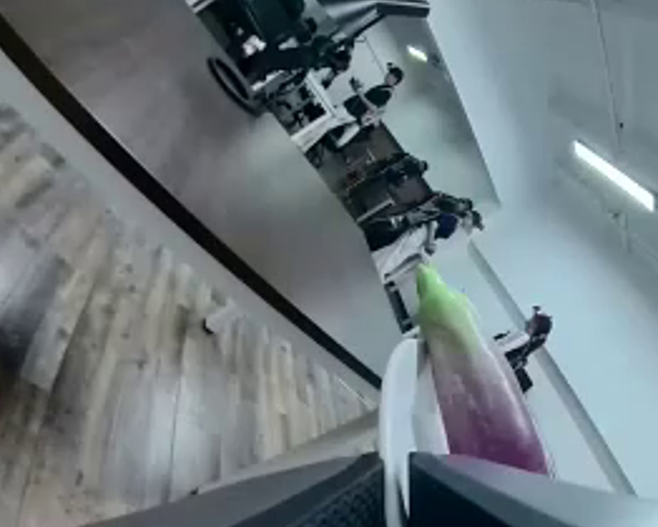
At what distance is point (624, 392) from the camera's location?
3019 millimetres

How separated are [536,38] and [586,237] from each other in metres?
2.580

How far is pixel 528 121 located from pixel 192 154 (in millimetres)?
5179

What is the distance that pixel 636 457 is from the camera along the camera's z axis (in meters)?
2.632

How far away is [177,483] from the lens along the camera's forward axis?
1004 mm

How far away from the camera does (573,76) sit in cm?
351.4

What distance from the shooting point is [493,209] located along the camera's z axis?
5.289m

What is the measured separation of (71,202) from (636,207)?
4878 millimetres

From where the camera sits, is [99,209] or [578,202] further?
[578,202]

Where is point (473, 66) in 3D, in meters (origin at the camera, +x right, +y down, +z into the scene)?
(1.652, -2.374, 4.008)

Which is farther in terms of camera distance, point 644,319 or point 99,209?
point 644,319

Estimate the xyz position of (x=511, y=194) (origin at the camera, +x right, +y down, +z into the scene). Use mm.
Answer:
(2705, -1061, 5224)

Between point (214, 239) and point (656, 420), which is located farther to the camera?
point (656, 420)

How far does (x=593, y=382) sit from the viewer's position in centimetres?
324.5

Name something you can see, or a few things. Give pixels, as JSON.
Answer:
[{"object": "eggplant", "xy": [475, 392]}]

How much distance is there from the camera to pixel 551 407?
3.387 meters

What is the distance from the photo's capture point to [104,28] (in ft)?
1.433

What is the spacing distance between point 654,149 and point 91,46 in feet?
14.347
